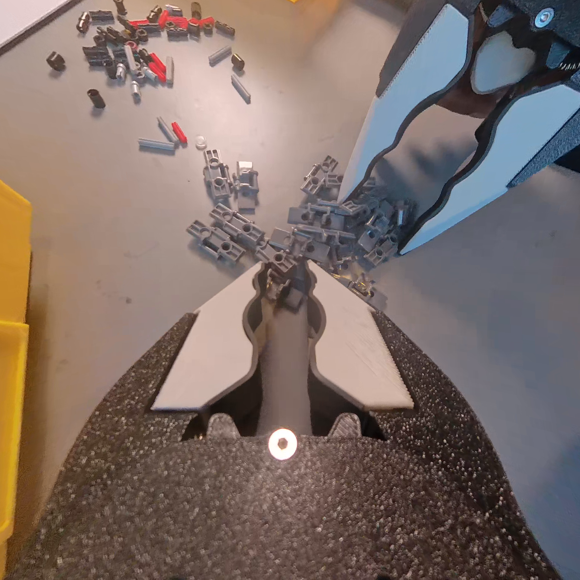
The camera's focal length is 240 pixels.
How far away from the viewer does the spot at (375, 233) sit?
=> 6.8 in.
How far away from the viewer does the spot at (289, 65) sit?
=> 8.2 in.
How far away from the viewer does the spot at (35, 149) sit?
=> 6.2 in.
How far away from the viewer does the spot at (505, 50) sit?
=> 4.8 in.
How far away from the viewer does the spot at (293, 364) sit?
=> 5.8 in.
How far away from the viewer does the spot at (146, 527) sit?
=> 1.6 in.
